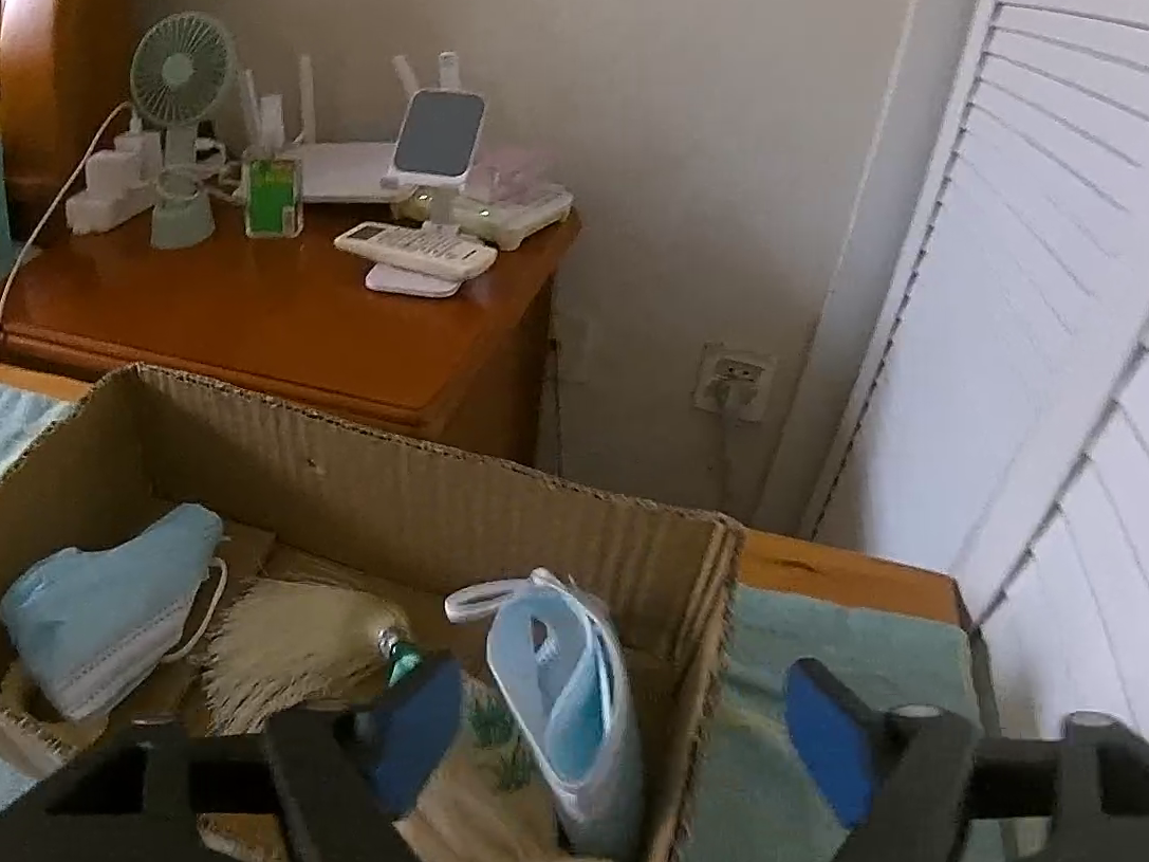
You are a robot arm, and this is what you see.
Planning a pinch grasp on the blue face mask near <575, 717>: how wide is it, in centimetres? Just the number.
3
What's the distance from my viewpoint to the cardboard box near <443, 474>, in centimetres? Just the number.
24
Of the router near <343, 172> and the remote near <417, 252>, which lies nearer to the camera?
remote
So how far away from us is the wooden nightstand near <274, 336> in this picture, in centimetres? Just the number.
51
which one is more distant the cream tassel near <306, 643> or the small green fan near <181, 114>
small green fan
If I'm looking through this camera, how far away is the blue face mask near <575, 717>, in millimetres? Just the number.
183
